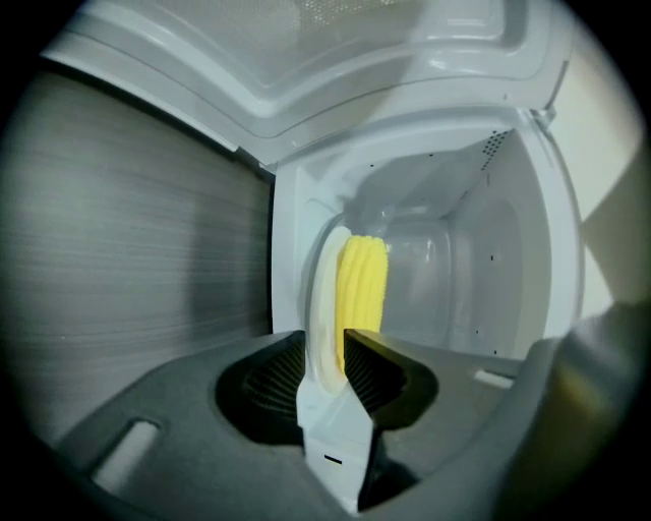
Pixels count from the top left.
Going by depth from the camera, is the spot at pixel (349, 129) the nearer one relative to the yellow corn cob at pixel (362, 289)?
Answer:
Yes.
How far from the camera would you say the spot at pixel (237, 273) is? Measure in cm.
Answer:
~12.5 cm.
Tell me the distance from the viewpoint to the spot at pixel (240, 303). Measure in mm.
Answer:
~126 mm.
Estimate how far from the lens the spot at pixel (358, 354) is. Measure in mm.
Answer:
~83 mm.
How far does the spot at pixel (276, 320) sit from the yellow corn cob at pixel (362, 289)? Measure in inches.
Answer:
~3.2 in.
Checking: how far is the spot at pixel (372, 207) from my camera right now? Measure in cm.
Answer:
~24.6 cm.
